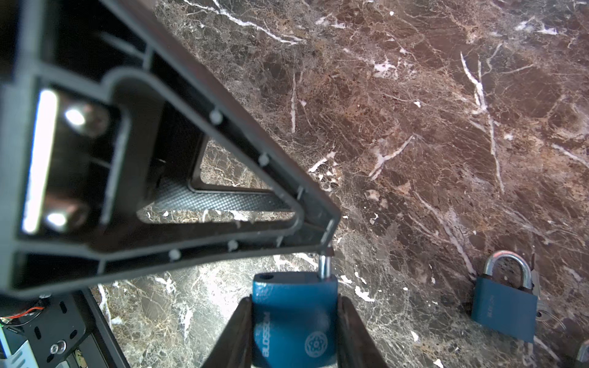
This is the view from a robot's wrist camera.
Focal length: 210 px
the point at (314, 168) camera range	25.7 centimeters
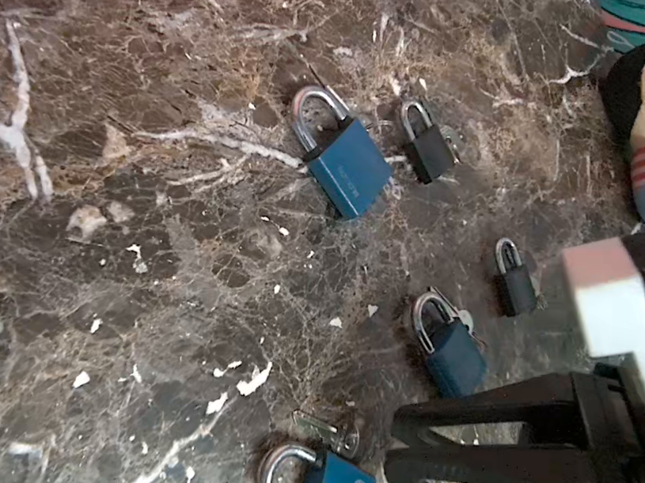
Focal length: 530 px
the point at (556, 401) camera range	23.8 centimeters
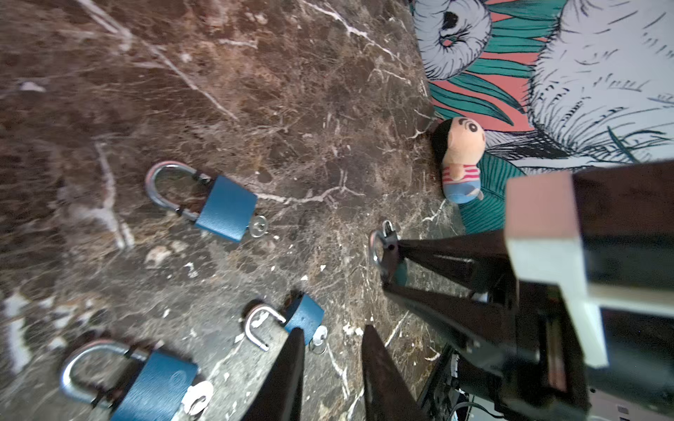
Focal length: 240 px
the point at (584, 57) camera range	45.0 centimeters
